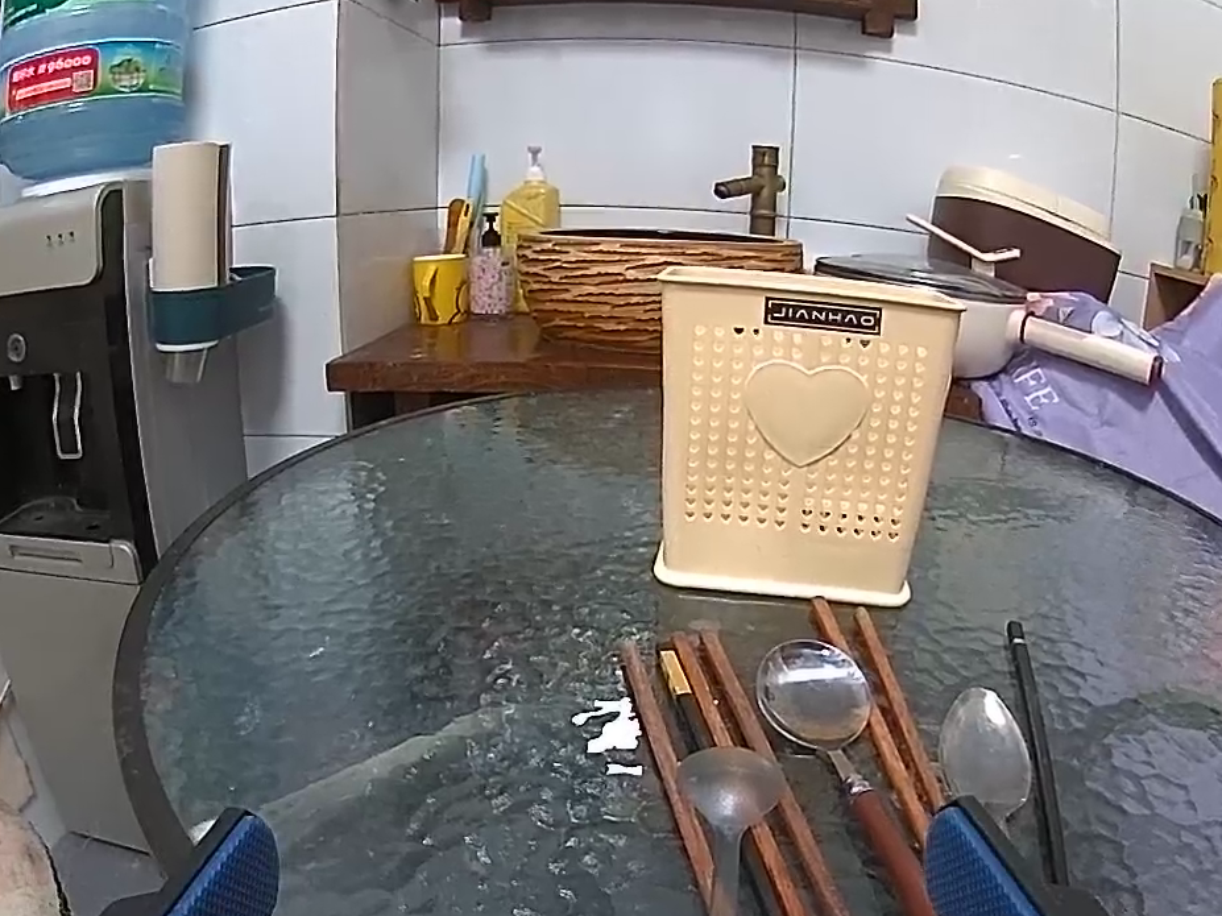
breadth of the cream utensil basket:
13 cm
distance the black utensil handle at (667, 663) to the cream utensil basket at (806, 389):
14 cm
